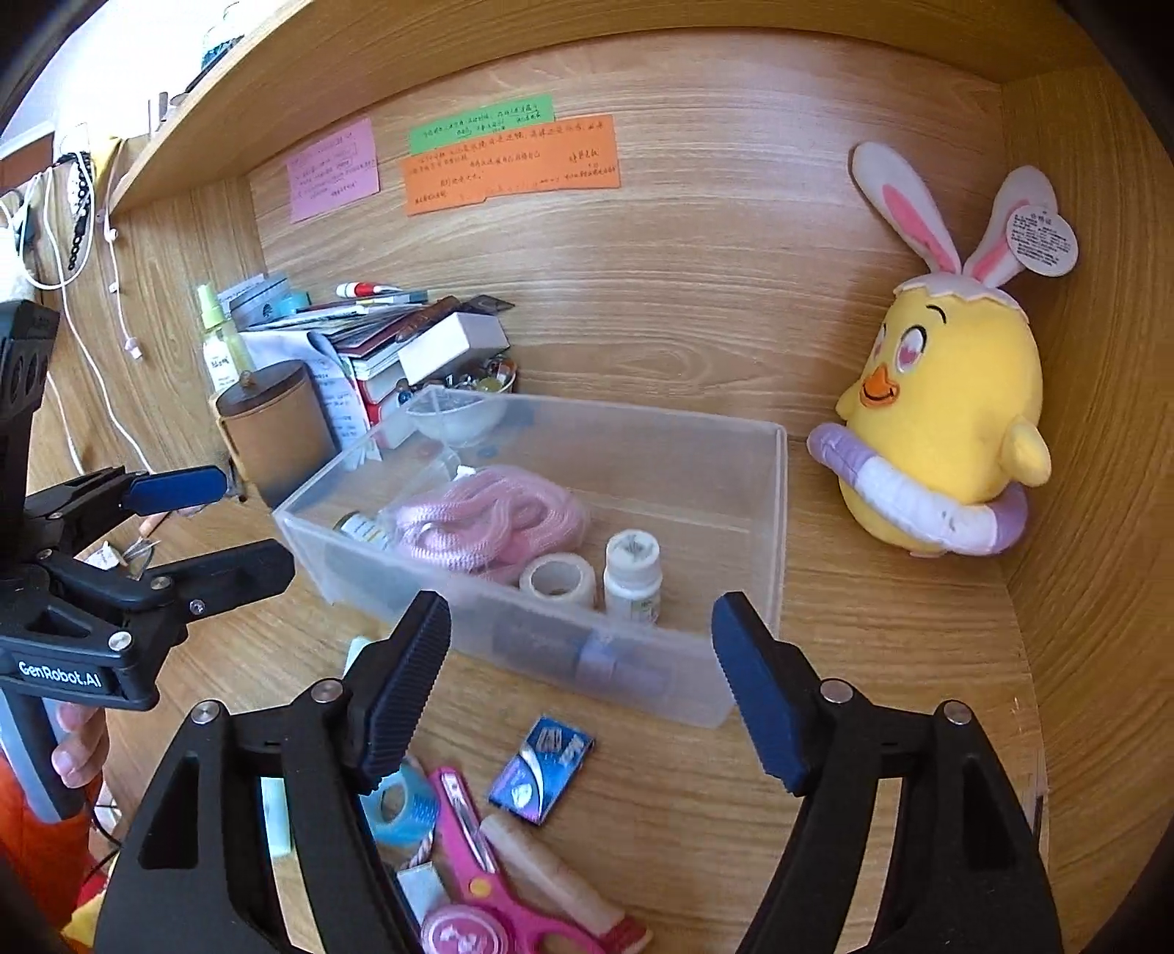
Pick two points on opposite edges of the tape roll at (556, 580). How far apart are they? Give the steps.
Actual size ≈ 3.9 cm
Edge pixels: (524, 570), (596, 584)
Size in the image = √((596 - 524)² + (584 - 570)²) = 73 px
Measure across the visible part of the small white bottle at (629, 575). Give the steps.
Actual size ≈ 2.9 cm
Edge pixels: (602, 573), (662, 578)
Size in the image = √((662 - 602)² + (578 - 573)²) = 60 px
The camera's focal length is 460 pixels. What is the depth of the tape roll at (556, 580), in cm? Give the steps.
Distance = focal length × actual size / size in the image = 460 × 3.9 / 73 = 24.6 cm
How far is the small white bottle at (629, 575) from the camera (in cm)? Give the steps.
Distance = focal length × actual size / size in the image = 460 × 2.9 / 60 = 22.2 cm
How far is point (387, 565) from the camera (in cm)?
19.2
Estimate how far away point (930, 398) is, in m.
0.183
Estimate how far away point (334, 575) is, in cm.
23.6
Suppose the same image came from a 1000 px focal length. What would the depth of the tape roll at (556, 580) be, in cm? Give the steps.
Distance = focal length × actual size / size in the image = 1000 × 3.9 / 73 = 53.4 cm
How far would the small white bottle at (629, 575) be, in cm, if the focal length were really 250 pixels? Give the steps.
Distance = focal length × actual size / size in the image = 250 × 2.9 / 60 = 12.1 cm
